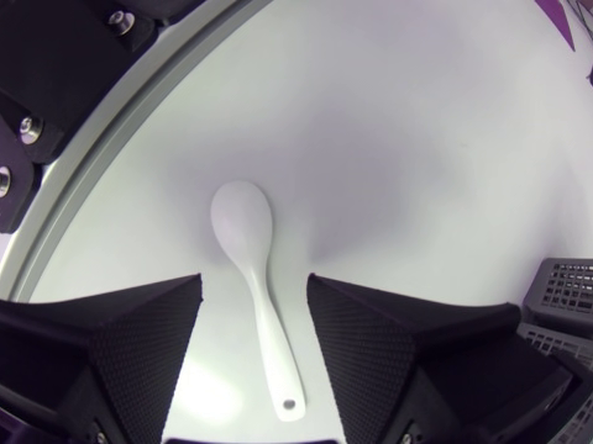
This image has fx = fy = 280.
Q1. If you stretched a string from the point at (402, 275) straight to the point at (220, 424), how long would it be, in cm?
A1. About 13.2 centimetres

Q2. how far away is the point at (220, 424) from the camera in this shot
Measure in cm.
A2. About 12.7 centimetres

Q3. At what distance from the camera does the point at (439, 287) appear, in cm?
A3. About 14.7 centimetres

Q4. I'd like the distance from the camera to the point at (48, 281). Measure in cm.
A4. About 11.5 centimetres

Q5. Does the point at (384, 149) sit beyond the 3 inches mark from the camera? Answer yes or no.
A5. Yes

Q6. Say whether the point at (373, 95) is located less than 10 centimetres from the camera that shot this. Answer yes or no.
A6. No

